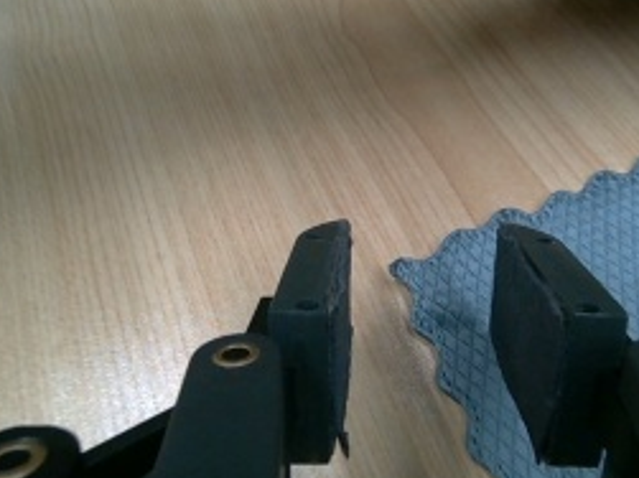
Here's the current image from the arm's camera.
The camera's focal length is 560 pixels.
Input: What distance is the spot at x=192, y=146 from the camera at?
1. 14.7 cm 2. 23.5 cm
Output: 1. 14.7 cm
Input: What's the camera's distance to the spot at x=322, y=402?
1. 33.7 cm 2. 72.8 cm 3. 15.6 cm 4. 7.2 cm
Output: 4. 7.2 cm
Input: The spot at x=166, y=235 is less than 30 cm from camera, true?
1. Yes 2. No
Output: 1. Yes
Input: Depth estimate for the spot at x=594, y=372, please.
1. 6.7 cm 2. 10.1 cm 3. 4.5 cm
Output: 1. 6.7 cm
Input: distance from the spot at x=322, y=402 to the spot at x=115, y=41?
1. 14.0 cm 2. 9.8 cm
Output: 1. 14.0 cm
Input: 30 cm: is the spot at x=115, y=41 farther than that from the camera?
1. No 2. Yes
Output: 1. No
